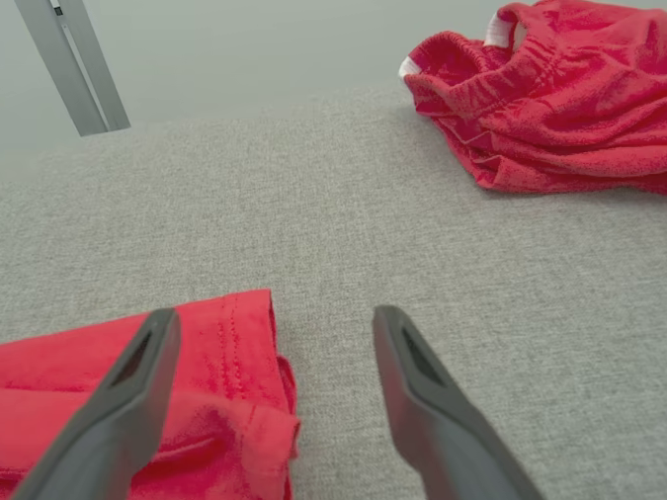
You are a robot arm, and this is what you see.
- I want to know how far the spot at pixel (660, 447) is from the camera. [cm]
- 14.8 centimeters
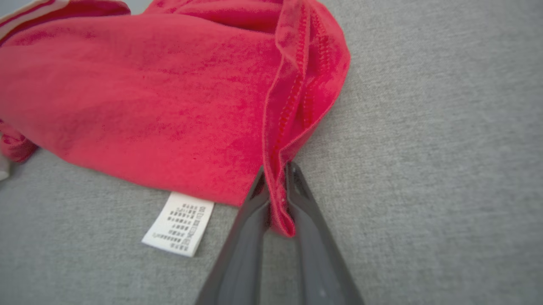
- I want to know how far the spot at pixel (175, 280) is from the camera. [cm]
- 9.1 centimeters
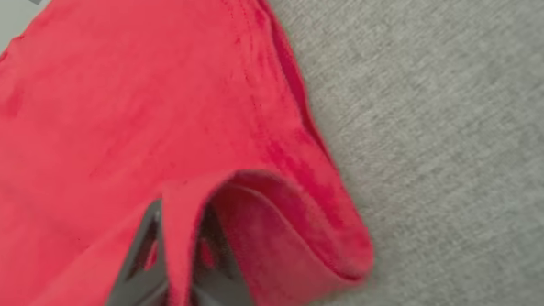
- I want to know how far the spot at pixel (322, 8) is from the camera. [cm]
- 15.6 centimeters
